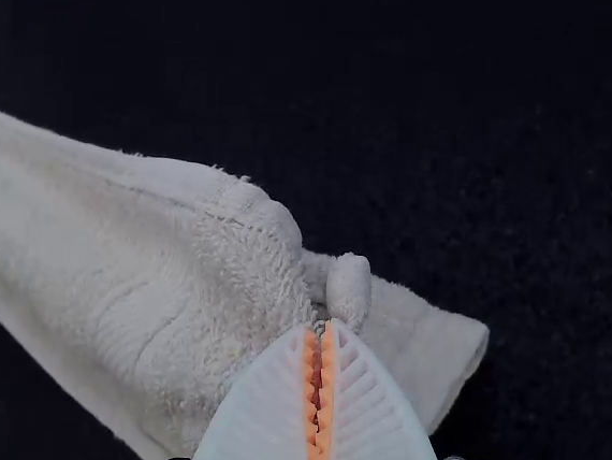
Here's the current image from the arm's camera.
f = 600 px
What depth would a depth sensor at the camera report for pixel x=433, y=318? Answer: Approx. 14.3 centimetres.
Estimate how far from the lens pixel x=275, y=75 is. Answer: Approx. 28.1 centimetres.
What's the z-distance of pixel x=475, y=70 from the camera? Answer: Approx. 23.8 centimetres.
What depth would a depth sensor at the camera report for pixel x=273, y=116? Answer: Approx. 26.6 centimetres.
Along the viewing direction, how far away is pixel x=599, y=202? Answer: Approx. 18.7 centimetres.
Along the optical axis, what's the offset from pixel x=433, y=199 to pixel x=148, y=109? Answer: Approx. 9.2 centimetres.
